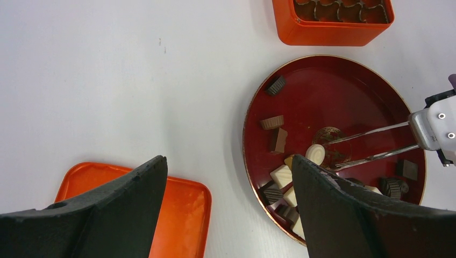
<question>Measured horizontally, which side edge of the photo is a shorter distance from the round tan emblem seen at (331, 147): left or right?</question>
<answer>right</answer>
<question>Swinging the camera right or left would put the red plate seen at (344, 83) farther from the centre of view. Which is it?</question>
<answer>left</answer>
